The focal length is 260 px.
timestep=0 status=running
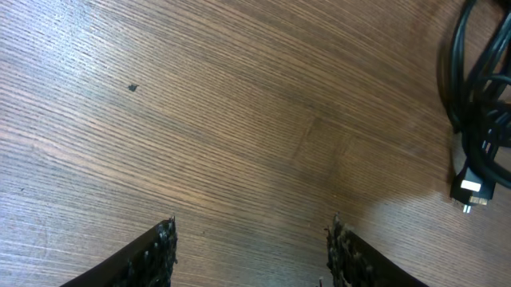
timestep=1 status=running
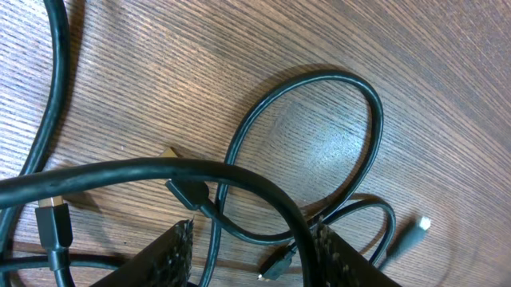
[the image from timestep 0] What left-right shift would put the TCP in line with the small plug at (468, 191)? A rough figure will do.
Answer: The horizontal offset in the image from the tool tip to the small plug at (468, 191) is 0.20 m to the right.
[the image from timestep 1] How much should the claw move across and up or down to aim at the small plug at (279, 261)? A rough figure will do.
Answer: The gripper is lined up with the small plug at (279, 261) once it moves 0.02 m to the right and 0.09 m down.
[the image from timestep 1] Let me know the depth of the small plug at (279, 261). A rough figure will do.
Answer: The depth of the small plug at (279, 261) is 0.19 m.
